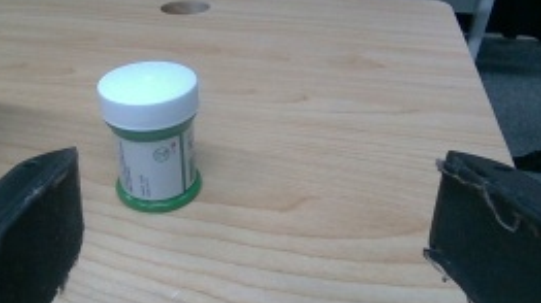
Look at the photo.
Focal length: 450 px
In this picture, how far from the camera is the white lid located at 147,89?
Options: 18 centimetres | 32 centimetres
Answer: 18 centimetres
Could you tell me whether the white lid located at 147,89 would fit into a gap 8 centimetres wide?
Options: Yes | No
Answer: Yes
